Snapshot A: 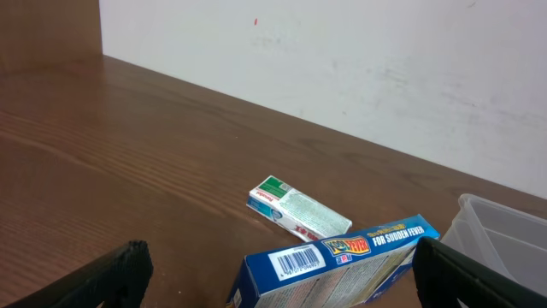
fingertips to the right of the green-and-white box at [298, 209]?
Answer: No.
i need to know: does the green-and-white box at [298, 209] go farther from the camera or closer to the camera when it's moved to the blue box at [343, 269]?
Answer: Closer.
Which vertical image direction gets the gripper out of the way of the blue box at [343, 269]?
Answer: Up.
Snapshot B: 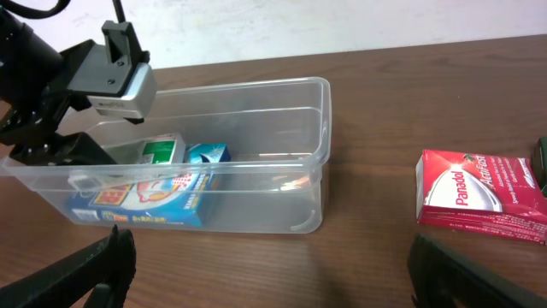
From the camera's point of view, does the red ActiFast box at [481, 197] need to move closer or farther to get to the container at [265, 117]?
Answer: Farther.
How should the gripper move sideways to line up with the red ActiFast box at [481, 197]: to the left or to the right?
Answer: Right.
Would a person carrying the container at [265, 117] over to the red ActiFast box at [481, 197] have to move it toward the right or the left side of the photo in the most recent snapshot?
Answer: Right.
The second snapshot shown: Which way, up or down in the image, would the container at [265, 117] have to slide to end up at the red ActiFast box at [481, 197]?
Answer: Down.
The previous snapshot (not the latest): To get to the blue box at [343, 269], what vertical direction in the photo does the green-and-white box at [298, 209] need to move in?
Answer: Down.
